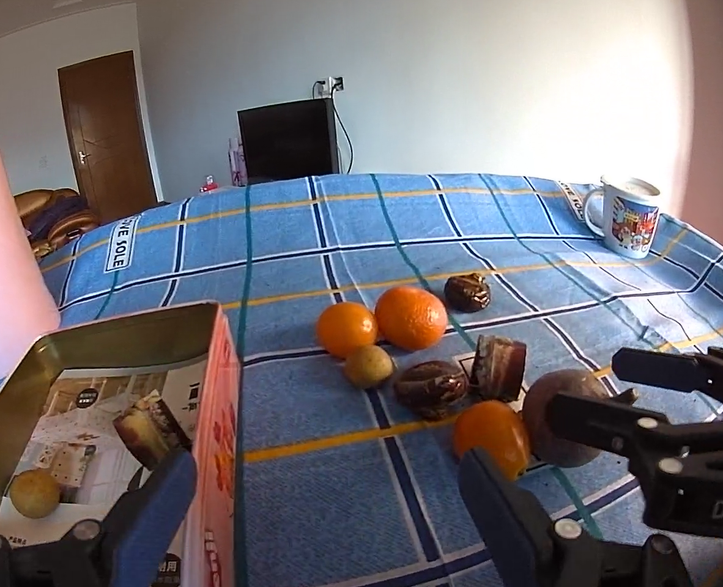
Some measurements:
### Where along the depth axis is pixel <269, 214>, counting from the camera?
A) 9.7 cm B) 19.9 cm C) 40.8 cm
C

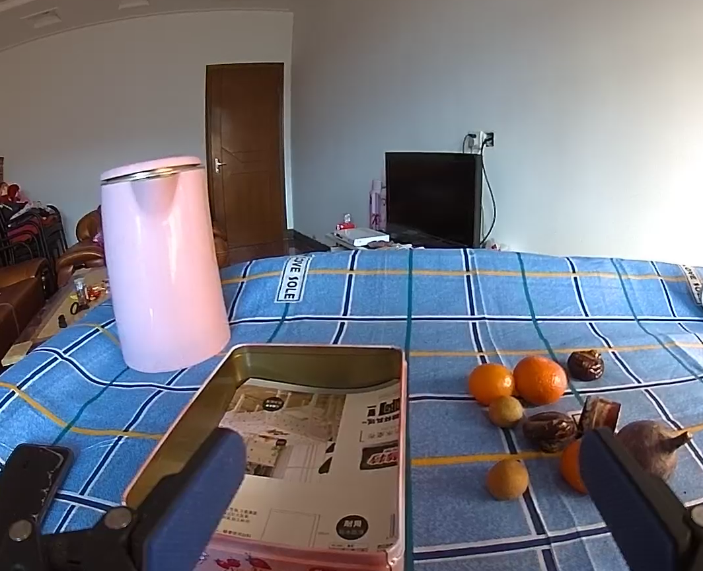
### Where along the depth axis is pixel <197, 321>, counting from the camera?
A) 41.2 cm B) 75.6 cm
A

